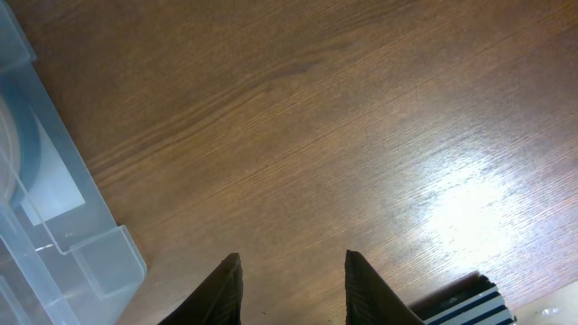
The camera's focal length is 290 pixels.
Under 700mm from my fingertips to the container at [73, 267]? yes
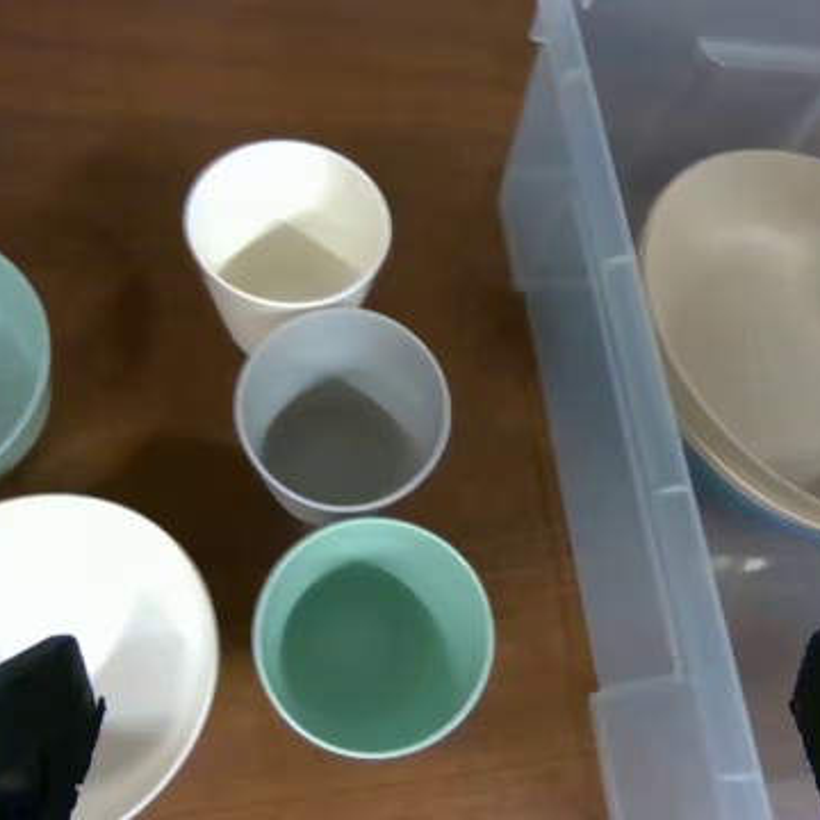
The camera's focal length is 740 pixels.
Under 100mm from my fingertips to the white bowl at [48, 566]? no
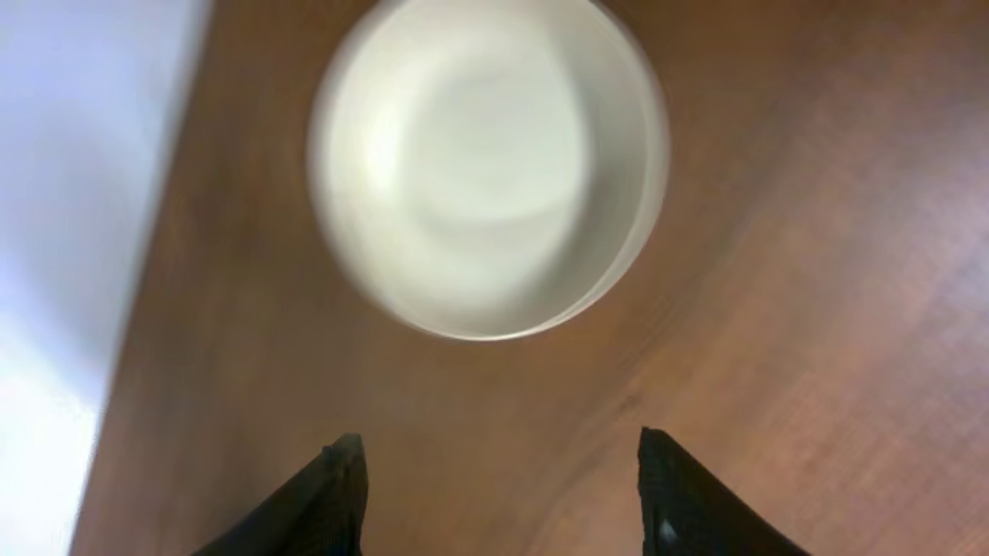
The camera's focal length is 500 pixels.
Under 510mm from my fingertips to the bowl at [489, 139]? yes
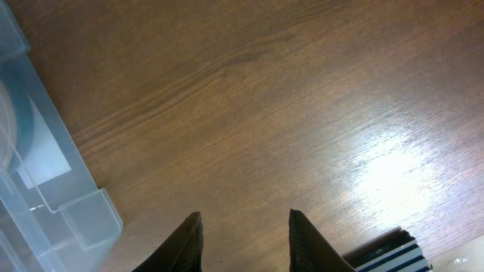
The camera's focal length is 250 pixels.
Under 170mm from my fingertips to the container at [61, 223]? no
